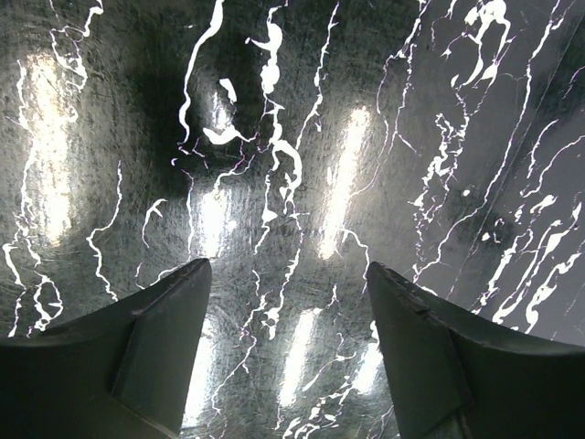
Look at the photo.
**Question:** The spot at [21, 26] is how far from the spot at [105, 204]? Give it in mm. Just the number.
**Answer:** 73

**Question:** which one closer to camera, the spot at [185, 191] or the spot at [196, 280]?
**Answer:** spot at [196, 280]

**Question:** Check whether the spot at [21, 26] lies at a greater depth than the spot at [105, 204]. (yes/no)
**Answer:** No.

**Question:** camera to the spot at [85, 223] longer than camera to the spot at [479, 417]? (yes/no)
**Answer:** Yes.

